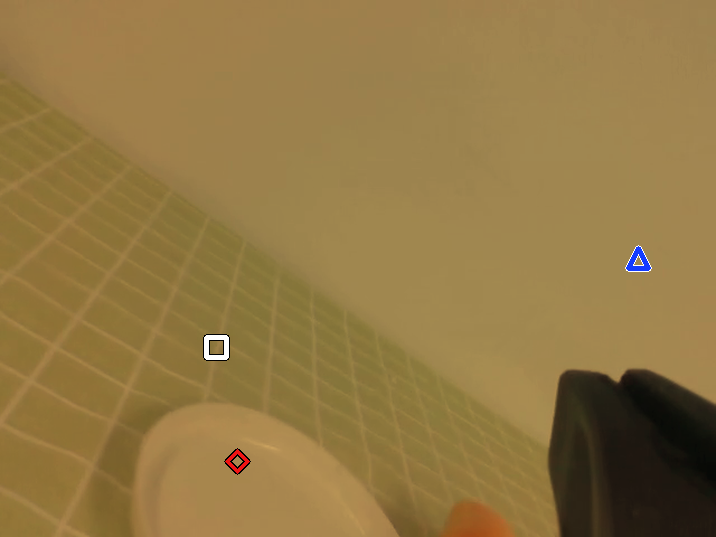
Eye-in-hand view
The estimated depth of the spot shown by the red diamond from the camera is 414 millimetres.
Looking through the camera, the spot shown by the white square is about 531 millimetres away.
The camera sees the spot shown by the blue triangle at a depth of 792 millimetres.
